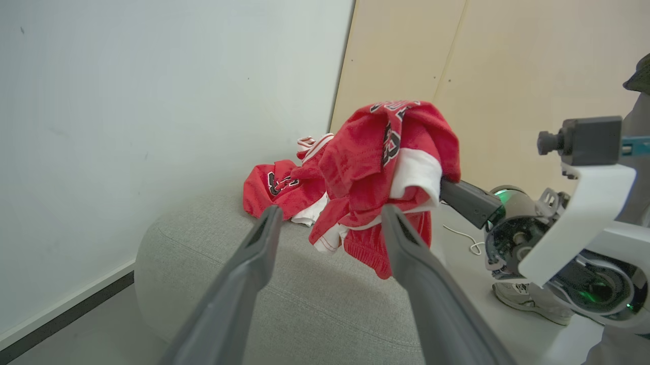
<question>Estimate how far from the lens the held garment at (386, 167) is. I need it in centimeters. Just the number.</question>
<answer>17.6</answer>
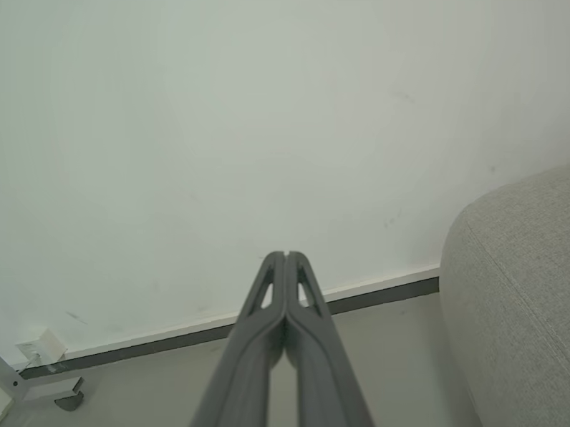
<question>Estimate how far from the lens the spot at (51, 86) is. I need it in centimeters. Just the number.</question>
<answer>64.1</answer>
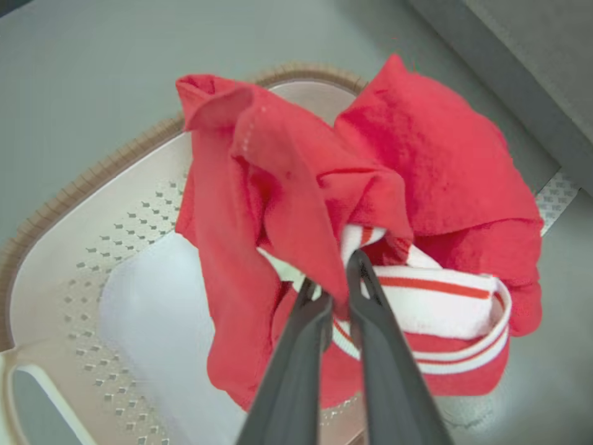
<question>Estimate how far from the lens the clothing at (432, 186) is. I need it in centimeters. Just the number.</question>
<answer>17.6</answer>
